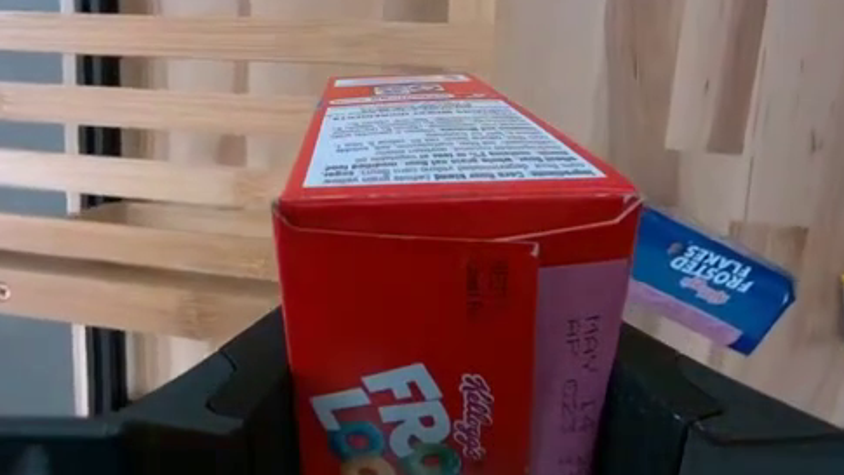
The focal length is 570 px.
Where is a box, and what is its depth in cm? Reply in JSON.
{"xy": [456, 301], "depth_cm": 6.6}
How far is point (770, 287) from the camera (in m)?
0.226
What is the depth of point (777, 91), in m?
0.325
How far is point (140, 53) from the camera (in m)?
0.208
